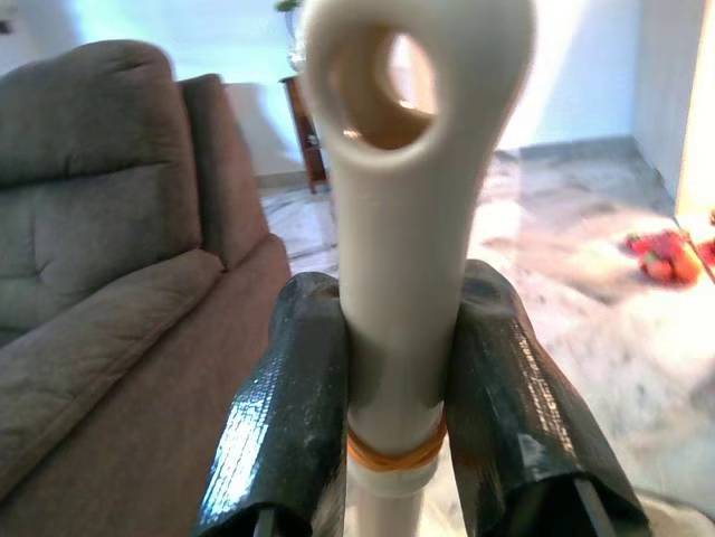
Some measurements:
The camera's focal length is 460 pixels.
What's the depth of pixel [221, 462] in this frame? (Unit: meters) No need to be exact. 0.06 meters
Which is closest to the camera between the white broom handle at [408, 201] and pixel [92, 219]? the white broom handle at [408, 201]
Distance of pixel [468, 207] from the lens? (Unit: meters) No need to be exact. 0.07 meters
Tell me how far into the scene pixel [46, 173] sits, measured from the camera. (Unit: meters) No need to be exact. 0.85 meters
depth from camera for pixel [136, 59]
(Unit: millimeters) 809 millimeters
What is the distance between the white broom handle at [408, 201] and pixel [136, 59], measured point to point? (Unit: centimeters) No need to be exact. 92 centimeters
